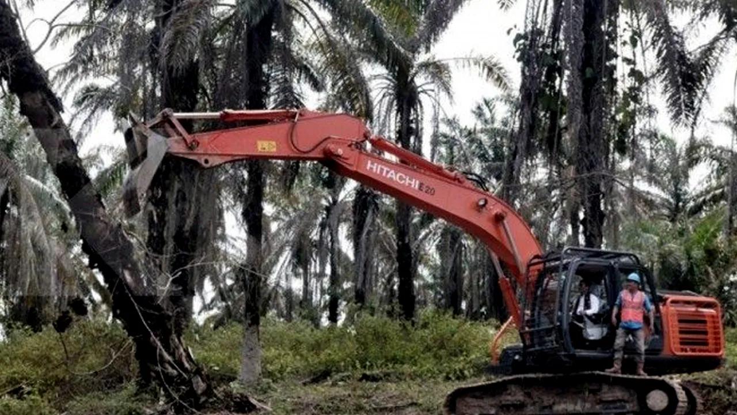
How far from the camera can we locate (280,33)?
920 inches

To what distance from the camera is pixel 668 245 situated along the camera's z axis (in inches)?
1483

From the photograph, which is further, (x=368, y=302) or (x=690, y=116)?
(x=368, y=302)

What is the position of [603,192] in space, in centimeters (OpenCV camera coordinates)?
(371, -24, 1864)

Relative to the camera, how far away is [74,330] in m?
21.6

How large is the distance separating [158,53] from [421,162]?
680cm

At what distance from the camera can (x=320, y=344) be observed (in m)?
26.5

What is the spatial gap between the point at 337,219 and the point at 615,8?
24168 mm

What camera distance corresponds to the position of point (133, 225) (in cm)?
2419

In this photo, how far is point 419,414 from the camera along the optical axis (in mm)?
16375

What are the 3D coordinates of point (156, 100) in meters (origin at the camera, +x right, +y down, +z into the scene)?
(-3.99, -2.01, 22.20)

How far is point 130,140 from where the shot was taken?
42.8 ft

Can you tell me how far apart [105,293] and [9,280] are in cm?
609

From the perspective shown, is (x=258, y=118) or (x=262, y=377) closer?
(x=258, y=118)

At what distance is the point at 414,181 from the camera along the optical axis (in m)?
15.2

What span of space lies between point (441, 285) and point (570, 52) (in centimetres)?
3759

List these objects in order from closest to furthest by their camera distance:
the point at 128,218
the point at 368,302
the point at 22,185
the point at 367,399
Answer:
1. the point at 128,218
2. the point at 367,399
3. the point at 22,185
4. the point at 368,302

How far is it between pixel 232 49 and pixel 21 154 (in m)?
12.0

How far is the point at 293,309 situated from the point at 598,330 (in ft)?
136

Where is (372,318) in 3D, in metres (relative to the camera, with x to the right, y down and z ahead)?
(0.08, 2.45, 26.02)

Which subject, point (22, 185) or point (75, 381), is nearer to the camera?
point (75, 381)

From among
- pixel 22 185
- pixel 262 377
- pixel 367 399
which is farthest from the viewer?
pixel 22 185

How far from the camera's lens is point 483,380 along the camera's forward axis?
20062 mm
